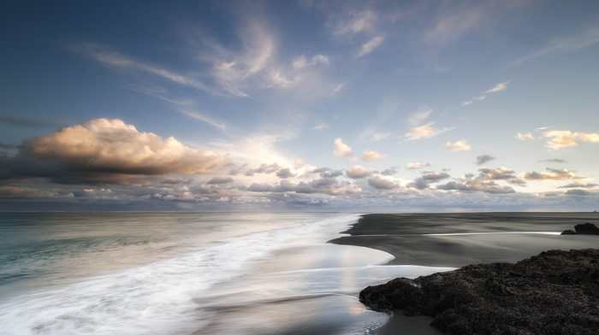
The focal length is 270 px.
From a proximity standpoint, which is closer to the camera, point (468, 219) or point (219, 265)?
point (219, 265)

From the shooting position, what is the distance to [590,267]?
462cm

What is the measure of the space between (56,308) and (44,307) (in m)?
0.52

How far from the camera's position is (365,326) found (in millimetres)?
4086

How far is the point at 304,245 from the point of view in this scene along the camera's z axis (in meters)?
15.9

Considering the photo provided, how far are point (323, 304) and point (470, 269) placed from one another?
9.97 ft

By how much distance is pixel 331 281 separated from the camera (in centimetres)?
709

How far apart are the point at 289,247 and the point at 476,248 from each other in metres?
9.27

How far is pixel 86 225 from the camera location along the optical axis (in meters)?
45.7

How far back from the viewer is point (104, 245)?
18.8 meters

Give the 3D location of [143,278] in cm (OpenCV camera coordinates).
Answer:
(-537, 381, 920)

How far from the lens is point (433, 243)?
45.4 ft

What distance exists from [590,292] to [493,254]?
721cm

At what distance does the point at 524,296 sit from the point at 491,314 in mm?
825

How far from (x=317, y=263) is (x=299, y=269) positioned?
1.08m

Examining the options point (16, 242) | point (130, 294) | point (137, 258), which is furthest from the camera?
point (16, 242)

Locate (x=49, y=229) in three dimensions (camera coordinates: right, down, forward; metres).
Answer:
(-32.90, 8.16, 35.16)

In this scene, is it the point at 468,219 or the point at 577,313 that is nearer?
the point at 577,313

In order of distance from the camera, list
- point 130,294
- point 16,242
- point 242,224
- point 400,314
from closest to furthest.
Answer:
point 400,314 < point 130,294 < point 16,242 < point 242,224

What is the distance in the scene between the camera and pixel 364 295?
521cm

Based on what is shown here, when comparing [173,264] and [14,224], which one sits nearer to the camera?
[173,264]

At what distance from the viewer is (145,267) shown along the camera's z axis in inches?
433

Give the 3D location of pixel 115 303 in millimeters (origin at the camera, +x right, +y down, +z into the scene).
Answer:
(-4558, 3389, 6641)
